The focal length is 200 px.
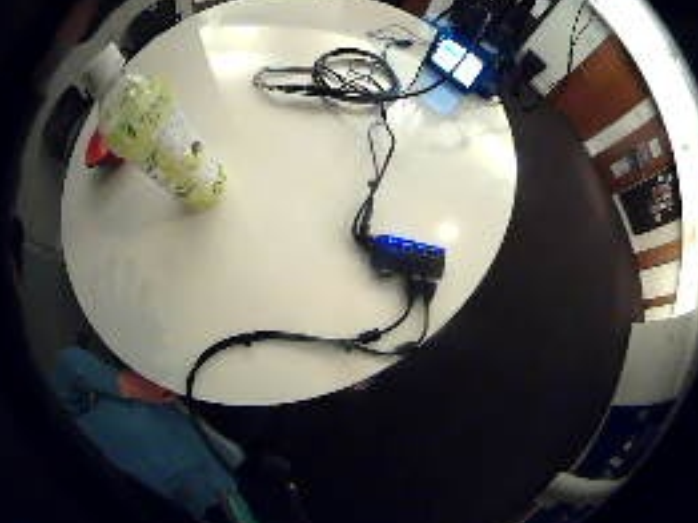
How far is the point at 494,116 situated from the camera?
0.30 meters

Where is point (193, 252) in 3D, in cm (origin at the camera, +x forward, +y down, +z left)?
(20.7, -0.5, 18.8)

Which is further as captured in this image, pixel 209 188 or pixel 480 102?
pixel 480 102

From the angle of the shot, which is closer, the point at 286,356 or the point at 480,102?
the point at 286,356

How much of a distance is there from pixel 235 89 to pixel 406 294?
1.357ft

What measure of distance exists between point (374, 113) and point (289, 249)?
0.25 metres

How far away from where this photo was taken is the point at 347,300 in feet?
0.75

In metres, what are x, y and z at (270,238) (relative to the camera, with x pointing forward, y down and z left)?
(0.223, -0.024, 0.090)

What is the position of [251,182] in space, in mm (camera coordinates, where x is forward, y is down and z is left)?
(225, -94, 123)

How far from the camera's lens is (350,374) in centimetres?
21.9

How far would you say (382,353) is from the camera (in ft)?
0.73

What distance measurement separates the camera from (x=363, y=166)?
0.25 metres

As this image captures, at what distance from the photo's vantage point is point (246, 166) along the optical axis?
0.737ft

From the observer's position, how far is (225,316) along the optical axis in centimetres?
20.8

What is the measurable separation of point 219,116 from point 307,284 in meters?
0.28

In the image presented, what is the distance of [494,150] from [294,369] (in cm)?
47.7

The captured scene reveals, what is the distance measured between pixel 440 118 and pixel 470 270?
0.879ft

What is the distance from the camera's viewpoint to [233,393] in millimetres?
198

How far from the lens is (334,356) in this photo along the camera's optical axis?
221 mm

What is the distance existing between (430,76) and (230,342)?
56.7 cm
